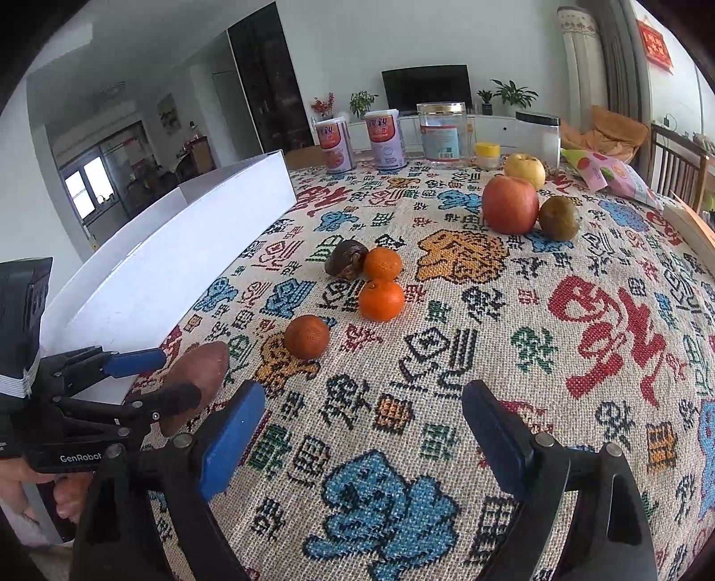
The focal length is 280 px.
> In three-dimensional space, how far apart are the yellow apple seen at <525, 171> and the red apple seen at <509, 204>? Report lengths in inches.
5.9
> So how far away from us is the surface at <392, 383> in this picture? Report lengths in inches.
6.5
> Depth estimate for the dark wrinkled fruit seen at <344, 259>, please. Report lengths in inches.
9.1
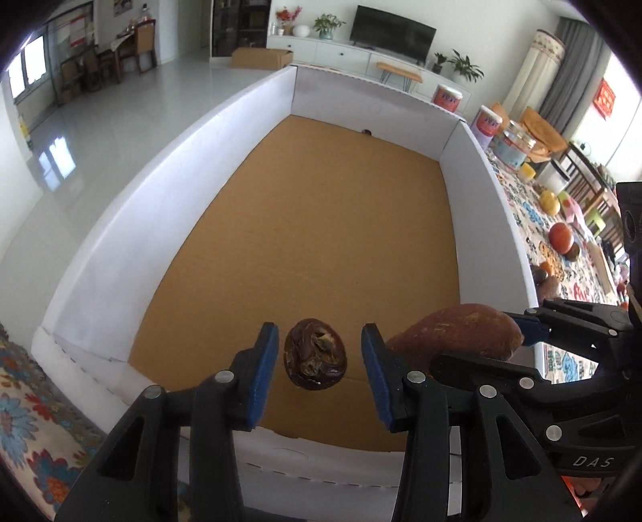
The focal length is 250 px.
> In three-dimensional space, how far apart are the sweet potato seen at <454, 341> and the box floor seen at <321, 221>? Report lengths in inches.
7.7
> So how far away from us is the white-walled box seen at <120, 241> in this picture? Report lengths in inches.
5.0
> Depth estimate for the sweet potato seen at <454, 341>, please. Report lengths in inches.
3.8
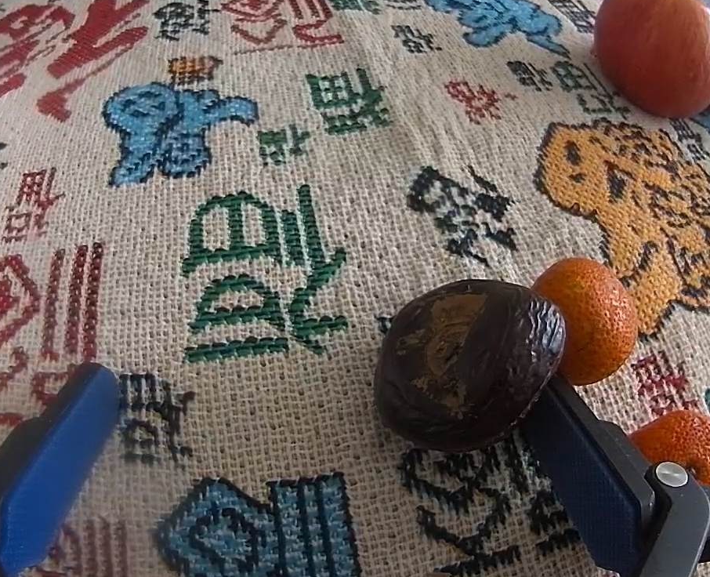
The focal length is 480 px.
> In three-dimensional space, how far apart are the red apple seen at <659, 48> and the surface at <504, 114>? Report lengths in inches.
3.1
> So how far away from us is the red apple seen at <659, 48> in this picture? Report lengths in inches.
6.0
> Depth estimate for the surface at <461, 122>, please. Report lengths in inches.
6.5
